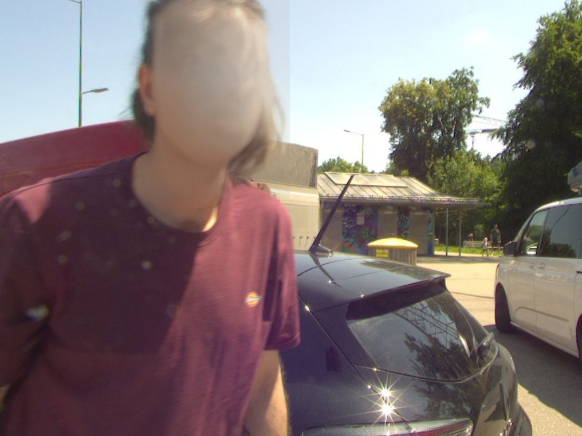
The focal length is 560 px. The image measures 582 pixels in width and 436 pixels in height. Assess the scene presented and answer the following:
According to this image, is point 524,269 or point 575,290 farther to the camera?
point 524,269

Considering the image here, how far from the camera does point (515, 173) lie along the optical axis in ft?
165

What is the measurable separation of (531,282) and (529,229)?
89 cm

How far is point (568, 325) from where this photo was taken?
5.93 m

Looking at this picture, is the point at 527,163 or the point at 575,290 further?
the point at 527,163

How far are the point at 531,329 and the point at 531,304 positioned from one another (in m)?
0.35

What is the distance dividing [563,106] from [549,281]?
4817 centimetres

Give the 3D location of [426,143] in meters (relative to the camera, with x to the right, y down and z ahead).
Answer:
(15.81, -8.30, 64.56)

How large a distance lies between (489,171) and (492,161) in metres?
11.4

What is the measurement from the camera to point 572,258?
19.3 ft

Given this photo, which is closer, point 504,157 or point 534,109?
point 534,109

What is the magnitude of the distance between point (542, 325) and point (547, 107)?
1982 inches

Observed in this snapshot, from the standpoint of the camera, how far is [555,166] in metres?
47.4

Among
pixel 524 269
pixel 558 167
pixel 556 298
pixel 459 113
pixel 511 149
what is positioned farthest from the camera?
pixel 459 113

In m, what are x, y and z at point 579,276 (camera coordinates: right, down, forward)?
(2.97, 0.58, 5.62)

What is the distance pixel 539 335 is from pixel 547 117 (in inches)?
1874

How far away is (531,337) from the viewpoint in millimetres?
8015

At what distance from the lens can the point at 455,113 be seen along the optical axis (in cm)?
6145

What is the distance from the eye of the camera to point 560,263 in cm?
613

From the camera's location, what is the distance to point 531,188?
5036 cm

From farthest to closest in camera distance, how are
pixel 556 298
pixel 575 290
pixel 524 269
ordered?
pixel 524 269, pixel 556 298, pixel 575 290

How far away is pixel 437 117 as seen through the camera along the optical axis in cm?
6276

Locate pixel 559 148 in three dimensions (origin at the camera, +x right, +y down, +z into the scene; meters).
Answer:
(23.87, -5.92, 48.86)
